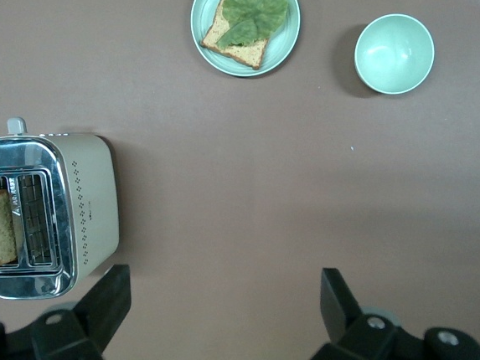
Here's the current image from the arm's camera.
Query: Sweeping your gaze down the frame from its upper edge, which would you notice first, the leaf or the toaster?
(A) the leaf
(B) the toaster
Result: A
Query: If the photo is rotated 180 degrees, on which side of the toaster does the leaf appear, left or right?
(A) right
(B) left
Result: B
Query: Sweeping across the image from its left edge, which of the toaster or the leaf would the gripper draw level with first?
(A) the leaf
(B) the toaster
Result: B
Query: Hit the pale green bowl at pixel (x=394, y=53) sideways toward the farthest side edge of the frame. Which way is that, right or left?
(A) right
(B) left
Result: B
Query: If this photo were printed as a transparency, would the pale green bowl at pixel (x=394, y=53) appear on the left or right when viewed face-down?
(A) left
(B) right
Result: A
